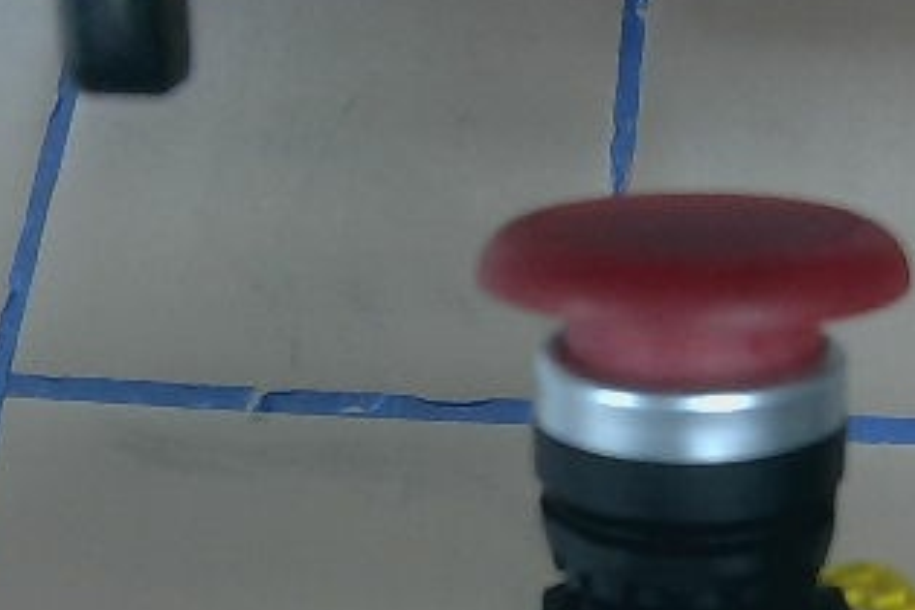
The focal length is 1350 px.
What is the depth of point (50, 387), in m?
0.527
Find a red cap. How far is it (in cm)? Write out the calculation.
Location: (681, 291)
Edges: (489, 293), (904, 293)
Apparent size = 904 - 489 = 415 px
True size ≈ 3.9 cm
Distance from the camera = focal length · true size / apparent size = 1350 · 3.9 / 415 = 12.7 cm
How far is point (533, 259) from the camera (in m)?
0.127
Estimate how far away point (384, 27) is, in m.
0.564
